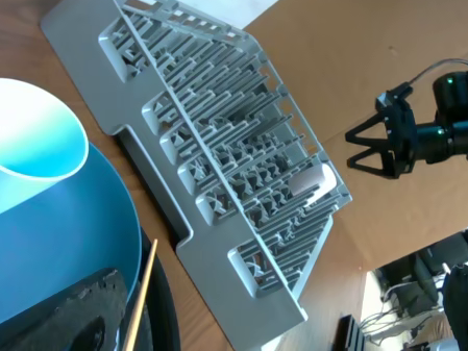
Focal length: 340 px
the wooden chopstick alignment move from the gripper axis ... 12.9cm left and 18.1cm down
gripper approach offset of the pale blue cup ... 16.6cm
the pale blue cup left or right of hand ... Left
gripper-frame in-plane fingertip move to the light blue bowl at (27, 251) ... 20.0cm left and 10.4cm down
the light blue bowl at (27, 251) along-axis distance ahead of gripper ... 13.2cm
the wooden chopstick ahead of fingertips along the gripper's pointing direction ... 11.9cm
